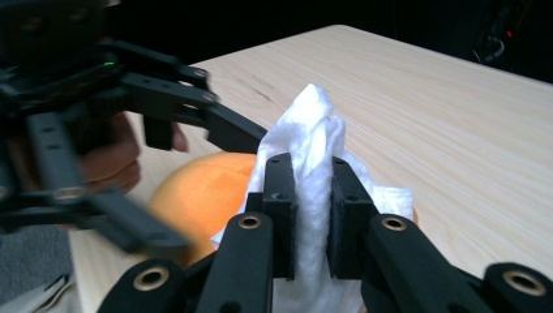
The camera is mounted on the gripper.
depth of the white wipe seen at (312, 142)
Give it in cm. 9.3 centimetres
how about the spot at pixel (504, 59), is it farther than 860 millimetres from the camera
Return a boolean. True
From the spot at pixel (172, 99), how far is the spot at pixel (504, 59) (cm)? 202.1 centimetres
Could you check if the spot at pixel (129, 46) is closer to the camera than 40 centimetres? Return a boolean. True
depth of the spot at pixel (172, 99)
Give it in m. 0.148 metres
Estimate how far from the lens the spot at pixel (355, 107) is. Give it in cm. 37.8 centimetres
